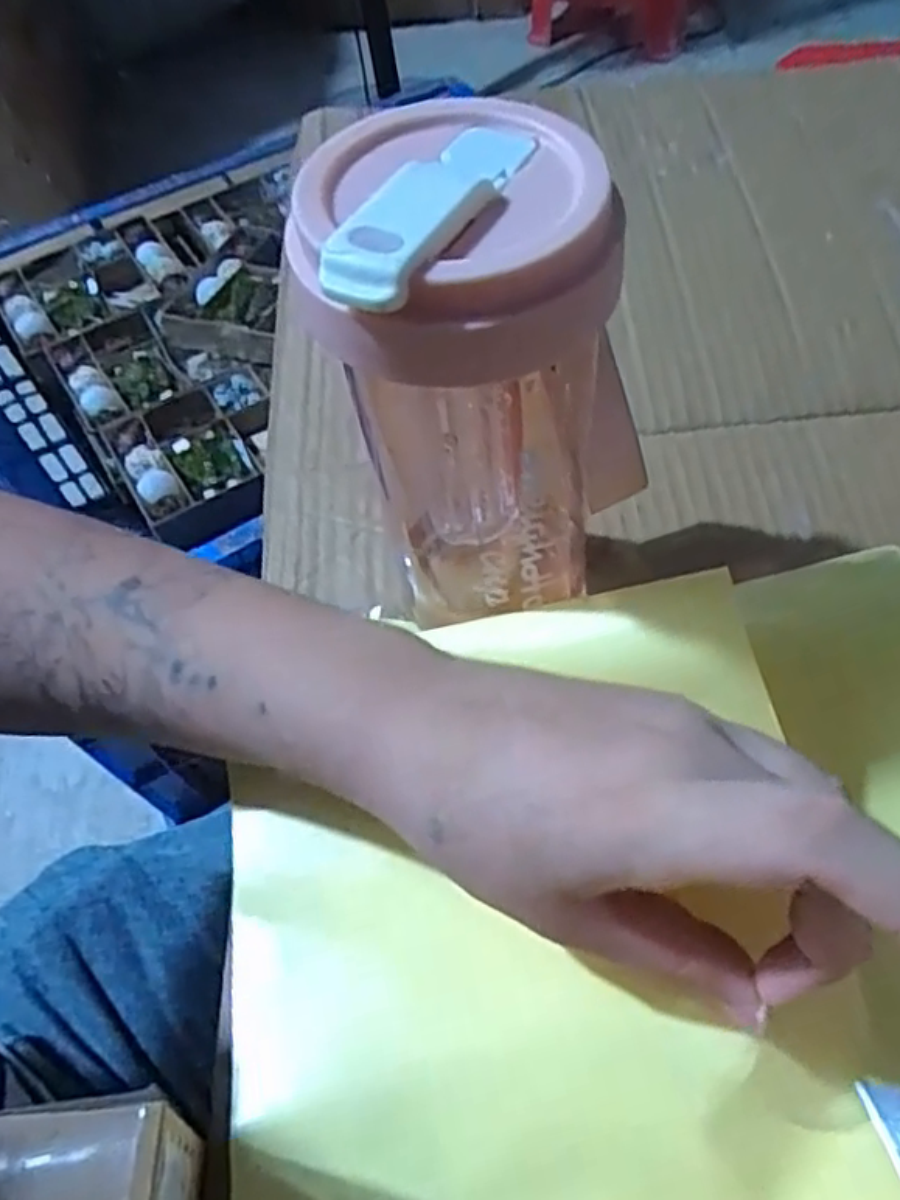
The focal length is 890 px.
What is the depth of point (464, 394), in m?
0.240
